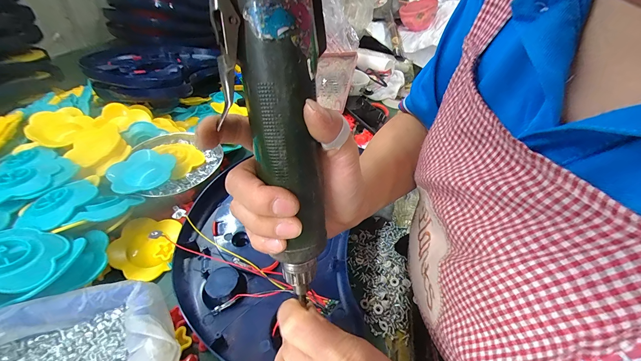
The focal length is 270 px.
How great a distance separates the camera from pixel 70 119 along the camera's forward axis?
413 millimetres

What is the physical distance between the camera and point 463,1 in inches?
10.49

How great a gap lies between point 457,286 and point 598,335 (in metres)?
0.071

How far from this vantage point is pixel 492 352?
0.148 m

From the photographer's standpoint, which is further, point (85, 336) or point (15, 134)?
point (15, 134)

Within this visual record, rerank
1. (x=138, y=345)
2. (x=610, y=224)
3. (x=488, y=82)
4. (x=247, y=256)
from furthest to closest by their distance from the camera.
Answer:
(x=247, y=256)
(x=138, y=345)
(x=488, y=82)
(x=610, y=224)

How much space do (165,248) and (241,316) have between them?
128 mm

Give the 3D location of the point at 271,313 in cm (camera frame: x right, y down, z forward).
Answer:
(-4.7, 12.7, 26.1)

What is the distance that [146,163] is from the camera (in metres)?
0.363

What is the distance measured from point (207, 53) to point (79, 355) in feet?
2.193

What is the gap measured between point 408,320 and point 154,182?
0.341 metres

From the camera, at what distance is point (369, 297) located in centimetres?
31.3

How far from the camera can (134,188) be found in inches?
13.17

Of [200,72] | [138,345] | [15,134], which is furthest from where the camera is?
[200,72]

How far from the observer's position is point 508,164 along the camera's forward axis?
6.28 inches

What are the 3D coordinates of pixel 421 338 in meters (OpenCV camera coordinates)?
(0.104, 0.163, 0.283)

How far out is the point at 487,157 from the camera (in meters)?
0.176

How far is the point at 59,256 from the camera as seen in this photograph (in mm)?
256

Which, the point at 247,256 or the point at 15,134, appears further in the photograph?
the point at 15,134

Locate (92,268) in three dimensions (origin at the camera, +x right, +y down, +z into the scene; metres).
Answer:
(-0.226, 0.087, 0.272)

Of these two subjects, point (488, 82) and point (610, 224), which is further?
point (488, 82)

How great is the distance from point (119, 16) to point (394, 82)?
0.707 metres

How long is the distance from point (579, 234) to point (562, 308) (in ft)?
0.110
